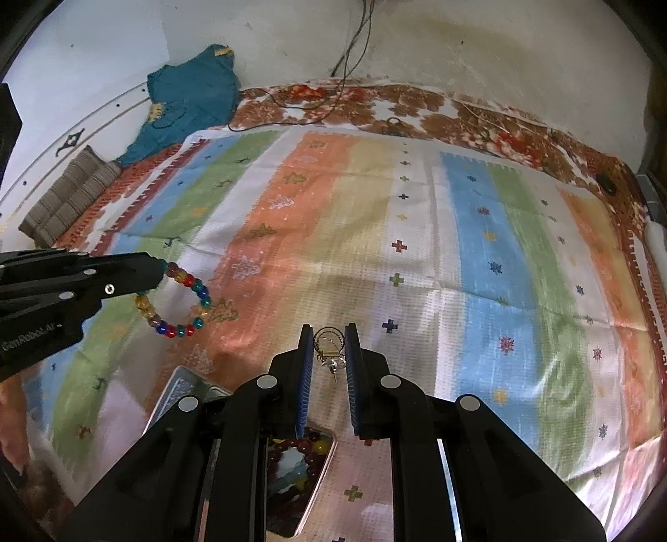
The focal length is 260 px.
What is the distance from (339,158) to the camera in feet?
1.53

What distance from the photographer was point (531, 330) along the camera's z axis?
23.5 cm

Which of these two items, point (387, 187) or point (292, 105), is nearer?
point (387, 187)

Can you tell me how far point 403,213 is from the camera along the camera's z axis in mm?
359

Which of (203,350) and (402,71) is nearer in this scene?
(203,350)

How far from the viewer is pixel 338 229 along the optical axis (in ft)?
1.13

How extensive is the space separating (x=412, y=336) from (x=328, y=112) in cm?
64.1

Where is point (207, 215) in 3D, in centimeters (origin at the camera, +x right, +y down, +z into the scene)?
(-20.6, -9.3, 37.8)

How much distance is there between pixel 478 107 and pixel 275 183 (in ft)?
2.20

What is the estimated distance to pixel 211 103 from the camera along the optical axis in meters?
0.64

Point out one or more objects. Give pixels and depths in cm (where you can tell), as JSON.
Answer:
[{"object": "beaded bracelet", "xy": [179, 300]}, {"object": "striped cloth", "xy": [417, 259], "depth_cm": 30.6}]

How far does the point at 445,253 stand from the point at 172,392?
1.105ft

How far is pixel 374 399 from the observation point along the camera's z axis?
2.92 inches

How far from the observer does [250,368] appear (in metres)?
0.24

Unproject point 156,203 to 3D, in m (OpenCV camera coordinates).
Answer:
(-0.365, -0.144, 0.427)

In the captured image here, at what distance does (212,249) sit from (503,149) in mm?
716

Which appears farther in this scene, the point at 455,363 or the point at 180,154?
the point at 180,154

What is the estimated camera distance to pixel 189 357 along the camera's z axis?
0.24m
